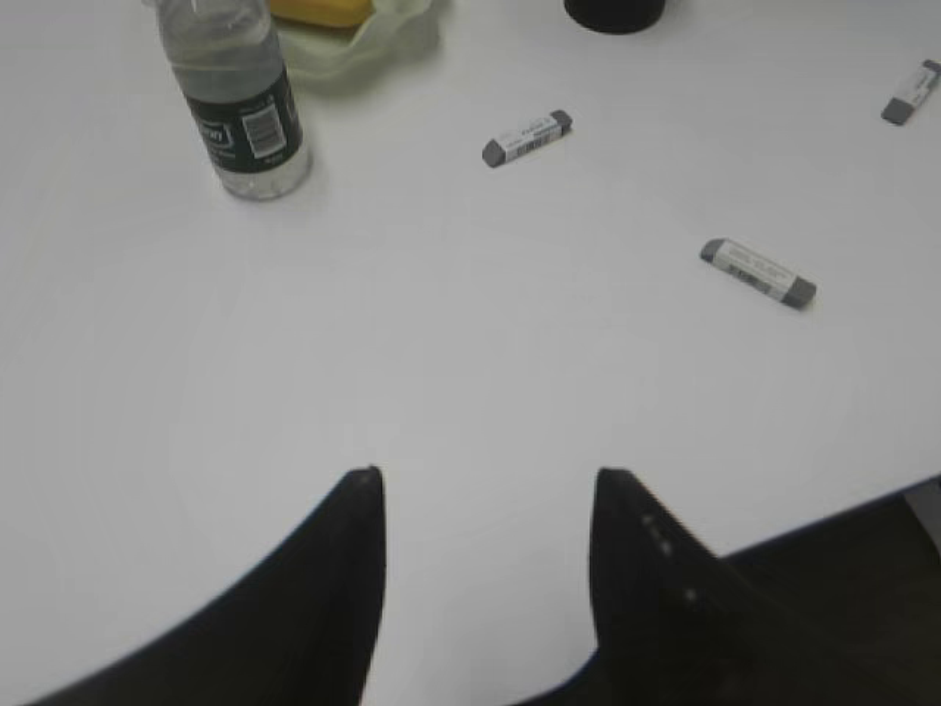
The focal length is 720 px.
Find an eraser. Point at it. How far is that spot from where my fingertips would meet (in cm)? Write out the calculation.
Where the fingertips would meet: at (485, 517), depth ≈ 12.0 cm
Eraser: at (732, 258), depth ≈ 42.0 cm
Ahead = object depth − fingertip depth = 42.0 − 12.0 = 30.0 cm
Right of the fingertips ≈ 14.9 cm
Down from the fingertips ≈ -7.1 cm
Distance = √(ahead² + right² + down²) = √(30.0² + 14.9² + (-7.1)²) = 34.2 cm
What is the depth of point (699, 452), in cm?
36.5
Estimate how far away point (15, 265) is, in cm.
43.0
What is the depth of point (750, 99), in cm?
50.7
